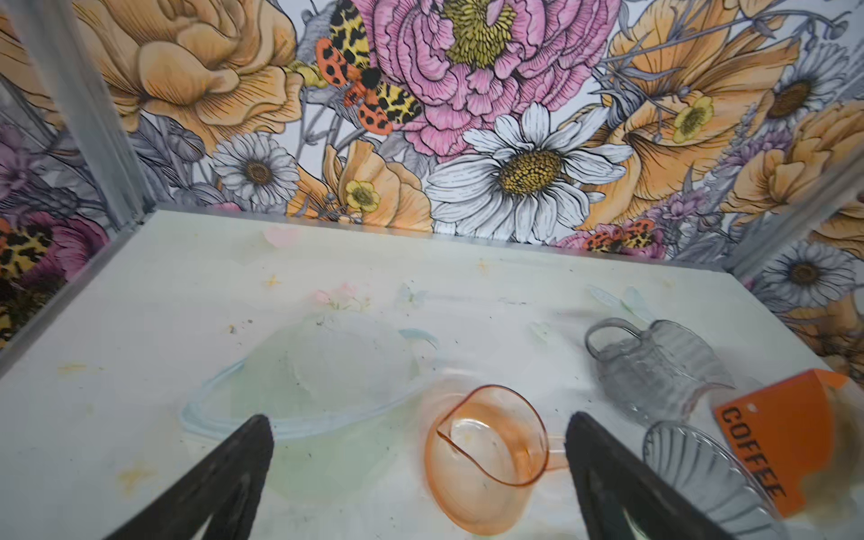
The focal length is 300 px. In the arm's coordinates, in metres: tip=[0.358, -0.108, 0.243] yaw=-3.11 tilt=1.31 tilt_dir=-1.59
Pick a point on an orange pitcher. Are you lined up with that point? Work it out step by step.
Orange pitcher: at (486, 449)
Spot straight below the gripper: below the image
Offset right in the image ≈ 0.119 m
Offset up in the image ≈ 0.075 m
Image right, in the arm's axes = (cos(yaw), sin(yaw)) = (cos(-3.11), sin(-3.11)) = (-1.000, -0.032)
Image up, in the arm's axes = (-sin(yaw), cos(yaw)) = (0.032, -1.000)
Move = offset right · image right + offset up · image up = 0.119 · (-1.000, -0.032) + 0.075 · (0.032, -1.000) = (-0.117, -0.079) m
Target = tip + move = (0.358, -0.108) + (-0.117, -0.079) = (0.241, -0.187) m
Length of the move = √((-0.117)² + (-0.079)²) = 0.141 m
Lined up (within 0.02 m)? 0.141 ≥ 0.02, so no
